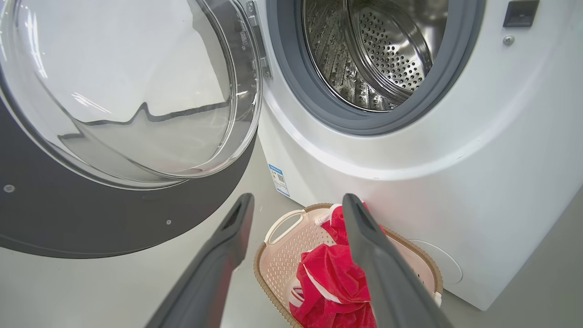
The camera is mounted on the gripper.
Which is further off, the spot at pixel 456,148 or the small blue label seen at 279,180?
the small blue label seen at 279,180

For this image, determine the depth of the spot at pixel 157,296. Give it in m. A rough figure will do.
0.55 metres

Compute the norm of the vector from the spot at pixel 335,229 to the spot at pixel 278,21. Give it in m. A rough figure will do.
0.40 metres

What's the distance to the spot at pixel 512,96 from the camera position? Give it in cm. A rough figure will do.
22 centimetres

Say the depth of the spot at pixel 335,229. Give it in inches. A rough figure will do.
16 inches

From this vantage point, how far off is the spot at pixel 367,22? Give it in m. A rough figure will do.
0.61 metres

